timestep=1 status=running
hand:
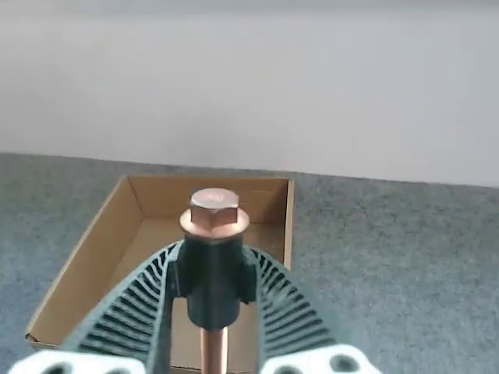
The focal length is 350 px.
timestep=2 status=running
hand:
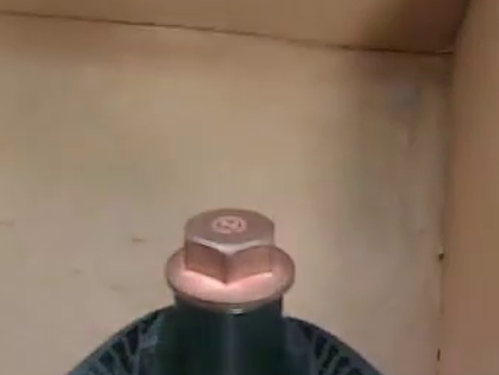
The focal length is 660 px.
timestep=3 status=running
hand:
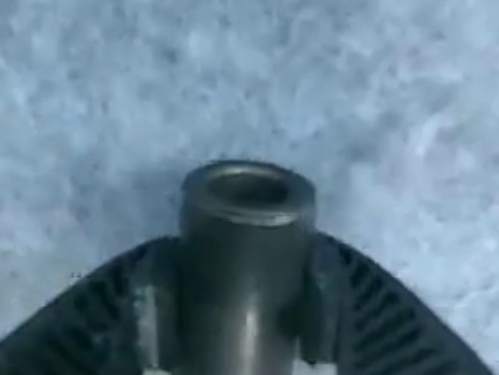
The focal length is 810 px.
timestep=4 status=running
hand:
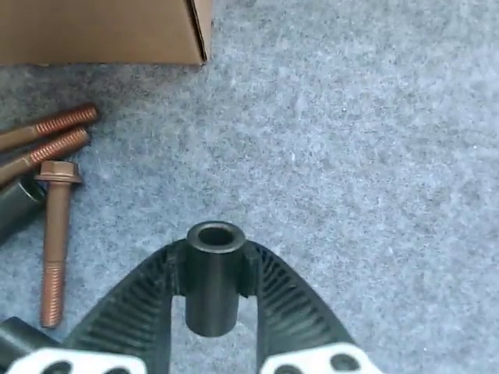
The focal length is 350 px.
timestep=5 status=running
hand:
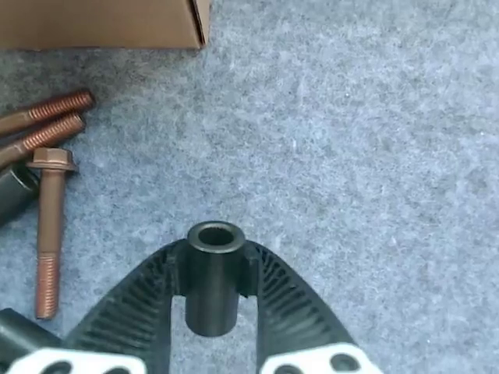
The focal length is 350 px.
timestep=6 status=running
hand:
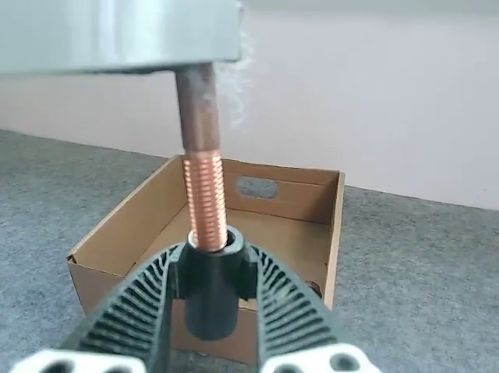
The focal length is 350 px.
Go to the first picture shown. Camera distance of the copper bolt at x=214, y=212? ~0.100 metres
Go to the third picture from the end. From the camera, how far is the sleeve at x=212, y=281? ~0.110 metres
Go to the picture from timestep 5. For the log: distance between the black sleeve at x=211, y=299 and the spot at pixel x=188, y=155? ~0.080 metres
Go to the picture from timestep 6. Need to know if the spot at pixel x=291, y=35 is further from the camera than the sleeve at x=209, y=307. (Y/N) Y
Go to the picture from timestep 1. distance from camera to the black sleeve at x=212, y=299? ~0.112 metres
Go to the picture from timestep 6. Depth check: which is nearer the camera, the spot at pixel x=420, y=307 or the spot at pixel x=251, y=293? the spot at pixel x=251, y=293
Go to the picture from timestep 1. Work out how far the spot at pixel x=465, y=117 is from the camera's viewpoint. ~0.369 metres
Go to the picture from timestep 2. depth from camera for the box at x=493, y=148 ~0.134 metres
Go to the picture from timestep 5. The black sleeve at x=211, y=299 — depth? ~0.113 metres
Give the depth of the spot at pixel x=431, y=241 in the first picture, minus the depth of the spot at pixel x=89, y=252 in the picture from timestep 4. 0.192 metres
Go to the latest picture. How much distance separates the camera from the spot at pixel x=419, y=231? ~0.381 metres
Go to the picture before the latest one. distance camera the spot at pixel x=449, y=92 ~0.168 metres
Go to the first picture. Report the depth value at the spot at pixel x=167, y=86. ~0.427 metres
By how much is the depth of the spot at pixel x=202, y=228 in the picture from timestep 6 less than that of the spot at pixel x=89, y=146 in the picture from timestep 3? 0.025 metres
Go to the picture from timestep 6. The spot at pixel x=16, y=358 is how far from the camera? ~0.265 metres
